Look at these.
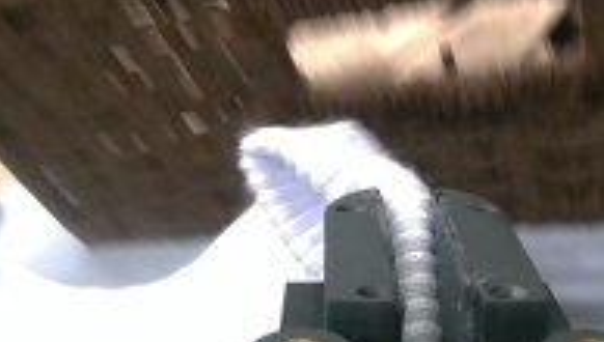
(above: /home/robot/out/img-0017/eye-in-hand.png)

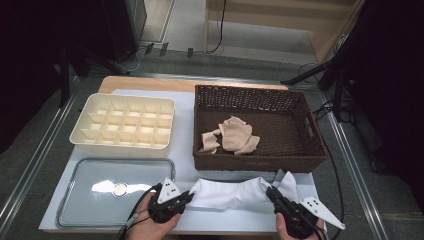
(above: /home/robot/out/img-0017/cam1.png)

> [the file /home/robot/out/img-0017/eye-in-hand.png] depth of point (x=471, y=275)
The camera is 3.1 in from point (x=471, y=275).
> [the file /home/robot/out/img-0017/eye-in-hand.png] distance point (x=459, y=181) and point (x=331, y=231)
My estimate is 4.9 in.
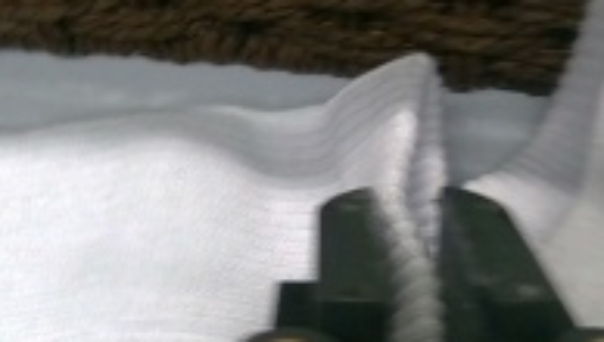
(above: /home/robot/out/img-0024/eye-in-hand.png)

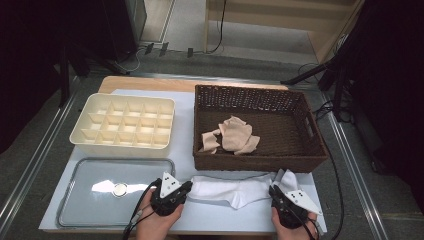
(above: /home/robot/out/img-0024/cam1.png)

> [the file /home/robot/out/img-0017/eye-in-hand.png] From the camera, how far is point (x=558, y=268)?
7.6 in, roughly.
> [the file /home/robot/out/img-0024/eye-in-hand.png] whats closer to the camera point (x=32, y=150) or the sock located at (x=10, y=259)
The sock located at (x=10, y=259) is nearer the lens.
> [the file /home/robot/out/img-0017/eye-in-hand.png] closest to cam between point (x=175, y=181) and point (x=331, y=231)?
Point (x=331, y=231).
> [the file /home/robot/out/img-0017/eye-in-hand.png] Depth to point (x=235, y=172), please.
9.4 in.
